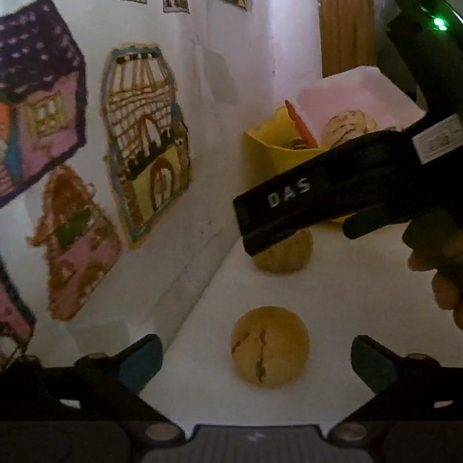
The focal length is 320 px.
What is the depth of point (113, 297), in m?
0.14
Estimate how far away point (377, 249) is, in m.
0.29
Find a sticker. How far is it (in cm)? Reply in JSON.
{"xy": [148, 160], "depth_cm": 15.8}
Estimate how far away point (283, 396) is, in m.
0.17
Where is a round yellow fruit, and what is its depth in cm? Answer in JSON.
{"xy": [269, 338], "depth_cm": 16.6}
